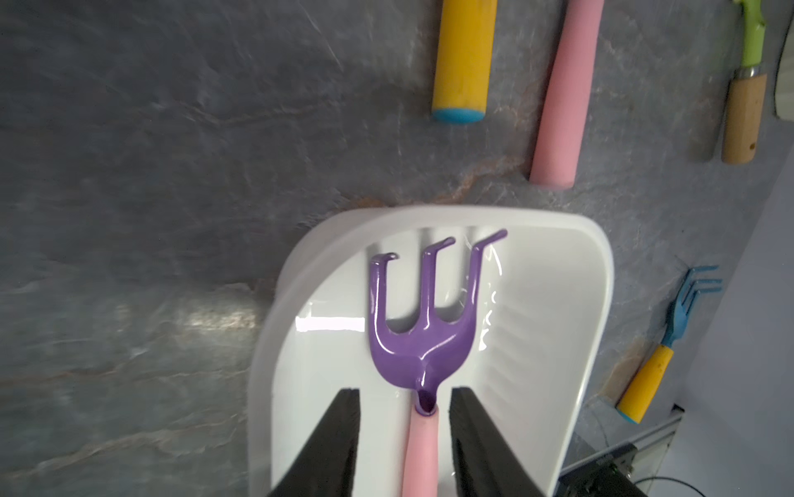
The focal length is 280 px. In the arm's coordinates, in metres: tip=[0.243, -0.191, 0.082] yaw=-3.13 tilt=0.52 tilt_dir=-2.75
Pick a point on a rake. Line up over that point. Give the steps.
Rake: at (423, 344)
Going straight down, the gripper lands at: (347, 319)
Error right in the image ≈ 0.042 m
Error up in the image ≈ -0.022 m
Image right, in the arm's axes = (cos(yaw), sin(yaw)) = (cos(-3.13), sin(-3.13)) = (-1.000, -0.012)
Image up, in the arm's axes = (-sin(yaw), cos(yaw)) = (0.012, -1.000)
Move = error right × image right + error up × image up = 0.042 × (-1.000, -0.012) + (-0.022) × (0.012, -1.000) = (-0.042, 0.021) m
Target = tip + move = (0.243, -0.191) + (-0.042, 0.021) = (0.201, -0.170) m
Distance to move = √((-0.042)² + 0.021²) = 0.047 m
Lined up to begin with (within 0.02 m)? 0.047 ≥ 0.02, so no
